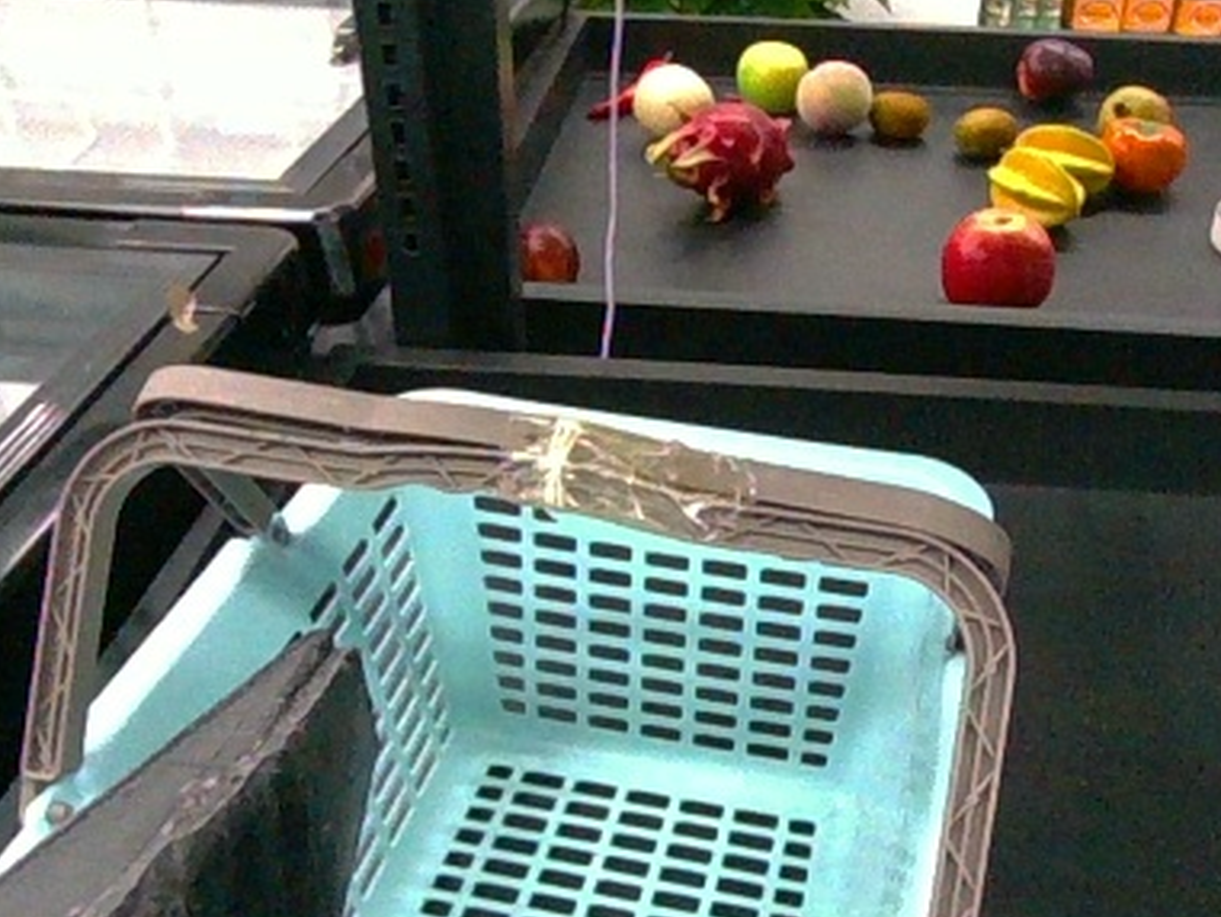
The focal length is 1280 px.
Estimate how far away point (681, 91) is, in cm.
131.5
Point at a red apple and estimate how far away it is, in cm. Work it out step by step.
Location: (995, 251)
Opposite edges: (943, 258), (1052, 258)
Size in the image = 1052 - 943 = 109 px
Physical size: about 8.9 cm
Depth = focal length * physical size / size in the image = 1280 * 8.9 / 109 = 104.5 cm
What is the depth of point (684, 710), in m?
0.64
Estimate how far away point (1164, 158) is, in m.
1.29
